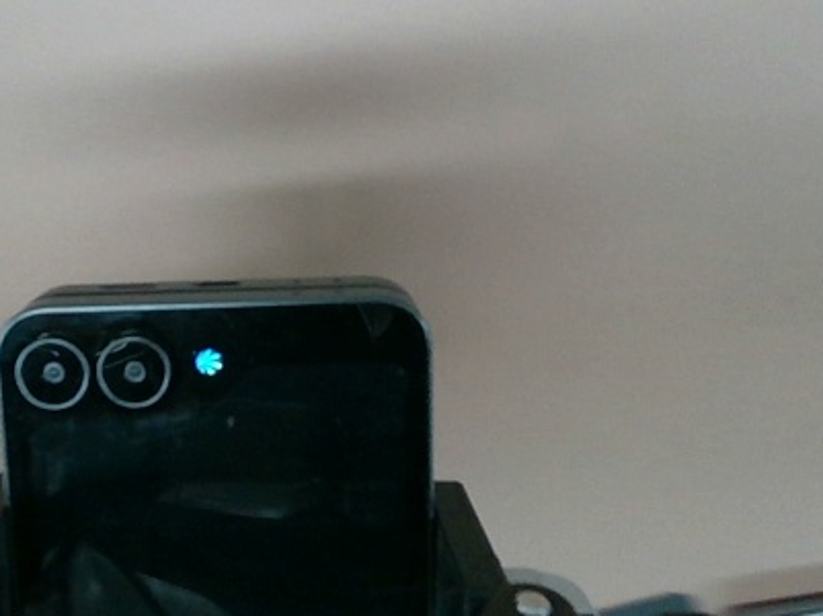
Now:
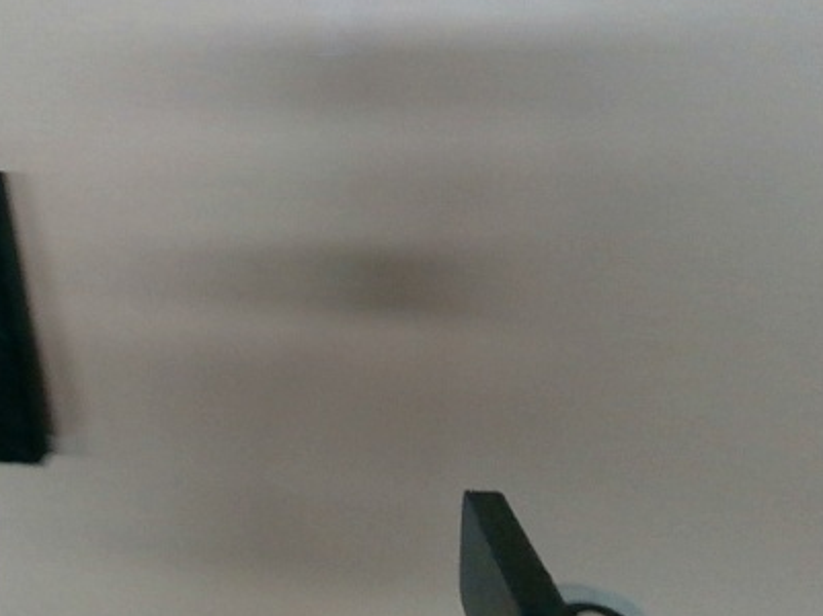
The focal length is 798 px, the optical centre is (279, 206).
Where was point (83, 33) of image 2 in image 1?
out of view
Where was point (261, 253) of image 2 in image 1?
out of view
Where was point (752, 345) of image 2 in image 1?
[226, 266]
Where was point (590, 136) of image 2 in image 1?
[0, 73]
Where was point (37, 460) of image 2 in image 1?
out of view
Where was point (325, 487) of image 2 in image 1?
out of view
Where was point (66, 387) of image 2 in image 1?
out of view
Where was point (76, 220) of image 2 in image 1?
out of view
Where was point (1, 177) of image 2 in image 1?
out of view
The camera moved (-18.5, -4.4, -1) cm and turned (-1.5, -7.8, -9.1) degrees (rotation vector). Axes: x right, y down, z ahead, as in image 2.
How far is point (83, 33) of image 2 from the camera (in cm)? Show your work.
Match in image 1: out of view, so can't triangulate
Depth ≈ 35.6 cm
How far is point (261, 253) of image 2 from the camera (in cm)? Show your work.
Match in image 1: out of view, so can't triangulate
Depth ≈ 37.1 cm
